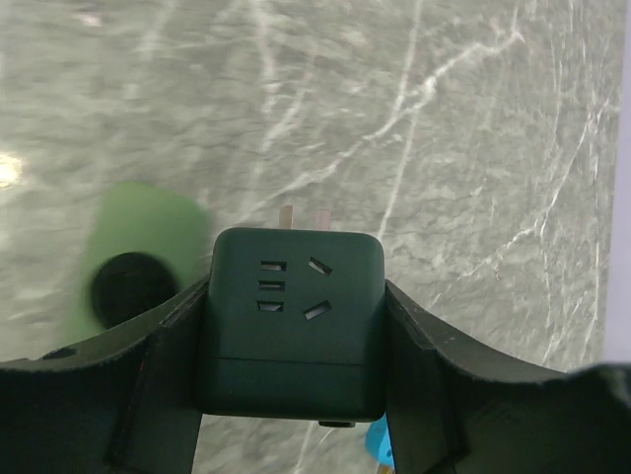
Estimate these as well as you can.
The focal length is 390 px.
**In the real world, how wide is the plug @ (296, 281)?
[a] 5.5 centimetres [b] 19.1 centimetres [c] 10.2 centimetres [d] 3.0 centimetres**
[a] 5.5 centimetres

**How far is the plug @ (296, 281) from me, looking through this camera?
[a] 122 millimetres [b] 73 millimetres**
[a] 122 millimetres

